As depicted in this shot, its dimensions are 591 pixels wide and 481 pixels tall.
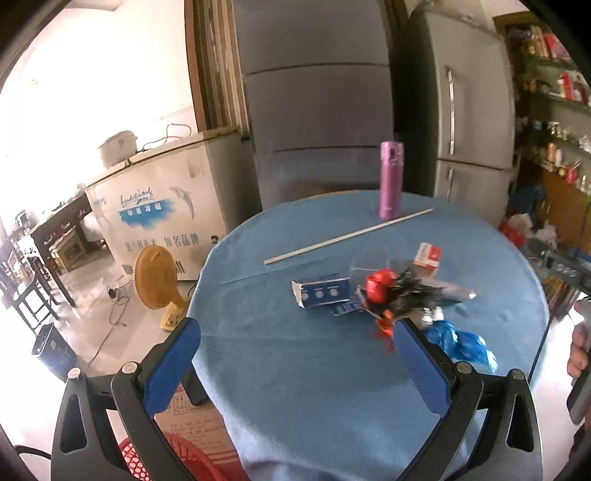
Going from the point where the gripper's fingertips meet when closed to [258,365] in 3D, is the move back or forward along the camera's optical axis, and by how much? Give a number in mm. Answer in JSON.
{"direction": "forward", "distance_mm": 200}

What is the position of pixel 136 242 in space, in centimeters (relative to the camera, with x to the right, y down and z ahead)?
(-104.3, -7.6, 122.9)

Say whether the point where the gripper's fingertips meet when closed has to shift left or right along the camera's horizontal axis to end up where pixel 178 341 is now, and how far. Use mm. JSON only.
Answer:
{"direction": "left", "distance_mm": 52}

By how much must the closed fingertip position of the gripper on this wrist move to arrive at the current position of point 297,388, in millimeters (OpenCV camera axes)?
(3, 163, 163)

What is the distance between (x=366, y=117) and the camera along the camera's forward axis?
73.4 cm

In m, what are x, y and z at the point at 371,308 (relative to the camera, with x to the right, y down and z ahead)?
(0.129, 0.092, 0.361)

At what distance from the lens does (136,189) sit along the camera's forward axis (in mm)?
1015

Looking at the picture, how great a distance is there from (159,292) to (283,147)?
0.900m

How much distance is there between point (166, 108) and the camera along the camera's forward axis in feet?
4.138

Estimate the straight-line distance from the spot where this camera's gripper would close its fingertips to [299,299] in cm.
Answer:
26.4

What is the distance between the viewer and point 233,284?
0.490m

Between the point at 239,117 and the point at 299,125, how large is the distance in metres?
0.884

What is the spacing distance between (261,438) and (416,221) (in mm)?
688

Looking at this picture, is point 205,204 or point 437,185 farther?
point 205,204

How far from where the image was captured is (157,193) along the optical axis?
103.1cm

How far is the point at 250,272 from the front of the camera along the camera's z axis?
521 millimetres

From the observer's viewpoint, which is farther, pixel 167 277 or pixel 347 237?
pixel 167 277

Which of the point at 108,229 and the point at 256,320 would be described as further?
the point at 108,229

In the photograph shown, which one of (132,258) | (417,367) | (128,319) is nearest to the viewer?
(417,367)

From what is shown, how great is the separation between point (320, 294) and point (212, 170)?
2.824 ft

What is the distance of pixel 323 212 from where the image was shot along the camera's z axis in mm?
736

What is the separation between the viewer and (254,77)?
0.663m

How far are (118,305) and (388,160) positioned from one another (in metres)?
1.851

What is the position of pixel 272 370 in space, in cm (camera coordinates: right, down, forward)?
(-3.5, 18.2, 32.2)

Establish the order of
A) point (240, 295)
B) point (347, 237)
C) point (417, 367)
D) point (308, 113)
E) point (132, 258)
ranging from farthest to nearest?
point (132, 258), point (308, 113), point (347, 237), point (240, 295), point (417, 367)

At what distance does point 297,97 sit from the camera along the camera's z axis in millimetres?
710

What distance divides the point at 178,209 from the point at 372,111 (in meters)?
1.045
